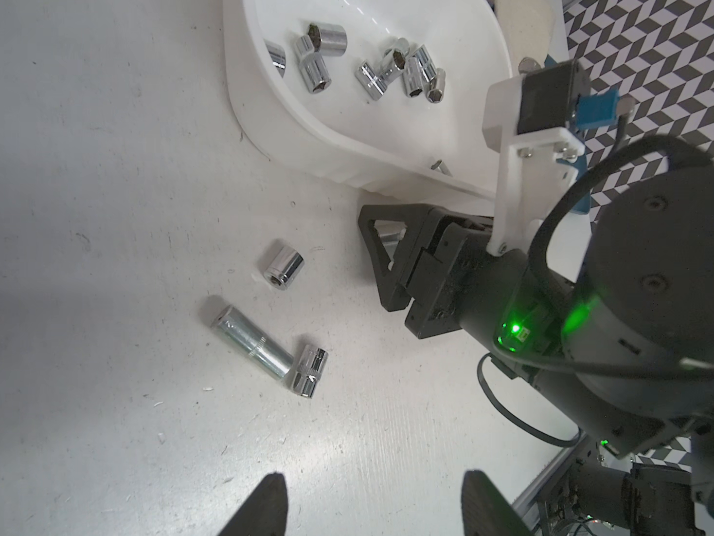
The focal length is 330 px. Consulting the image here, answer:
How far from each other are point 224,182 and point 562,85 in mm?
185

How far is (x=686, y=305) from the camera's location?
0.09m

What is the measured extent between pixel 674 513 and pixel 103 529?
0.47m

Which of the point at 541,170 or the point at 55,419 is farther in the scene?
the point at 541,170

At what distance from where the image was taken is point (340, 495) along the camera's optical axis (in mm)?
221

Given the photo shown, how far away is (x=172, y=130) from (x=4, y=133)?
6.8 centimetres

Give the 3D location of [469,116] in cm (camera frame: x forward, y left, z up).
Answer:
(33.6, -11.2, 14.0)

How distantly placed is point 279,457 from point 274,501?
0.14m

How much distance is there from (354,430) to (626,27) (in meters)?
0.81

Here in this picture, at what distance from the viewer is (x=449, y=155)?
1.138 ft

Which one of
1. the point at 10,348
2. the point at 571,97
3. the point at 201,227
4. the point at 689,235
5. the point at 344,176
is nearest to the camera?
the point at 689,235

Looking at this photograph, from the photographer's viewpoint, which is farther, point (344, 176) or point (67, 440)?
point (344, 176)

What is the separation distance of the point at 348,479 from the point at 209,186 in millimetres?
207

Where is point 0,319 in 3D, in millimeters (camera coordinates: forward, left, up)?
(133, 148, -20)

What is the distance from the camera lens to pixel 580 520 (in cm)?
37.4

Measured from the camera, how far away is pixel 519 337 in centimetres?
16.2

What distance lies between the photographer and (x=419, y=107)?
0.34 metres

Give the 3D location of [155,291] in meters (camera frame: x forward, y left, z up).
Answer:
(0.169, 0.106, -0.012)

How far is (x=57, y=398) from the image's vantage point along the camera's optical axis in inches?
5.47

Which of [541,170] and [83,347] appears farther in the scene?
[541,170]

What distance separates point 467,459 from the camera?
313 millimetres

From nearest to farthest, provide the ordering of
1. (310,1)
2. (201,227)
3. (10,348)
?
(10,348) < (201,227) < (310,1)

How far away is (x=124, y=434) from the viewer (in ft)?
0.50
